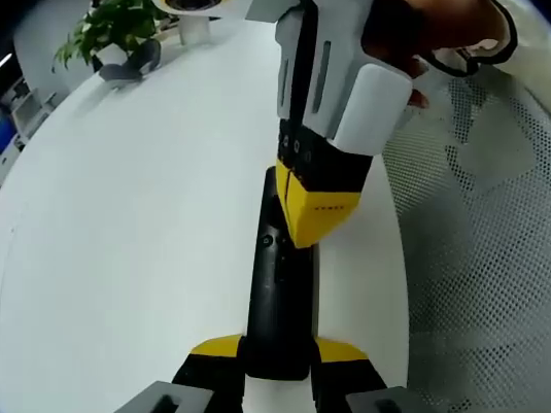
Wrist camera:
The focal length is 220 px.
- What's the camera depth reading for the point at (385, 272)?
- Approx. 13.7 cm.
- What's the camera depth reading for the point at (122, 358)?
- Approx. 10.2 cm.
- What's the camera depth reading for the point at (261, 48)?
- Approx. 40.5 cm.
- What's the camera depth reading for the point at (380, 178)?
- Approx. 18.3 cm.
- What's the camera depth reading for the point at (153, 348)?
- Approx. 11.0 cm.
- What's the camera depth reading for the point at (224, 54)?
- Approx. 39.8 cm.
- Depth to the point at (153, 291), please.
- Approx. 13.3 cm.
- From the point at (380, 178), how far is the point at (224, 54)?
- Approx. 44.2 cm.
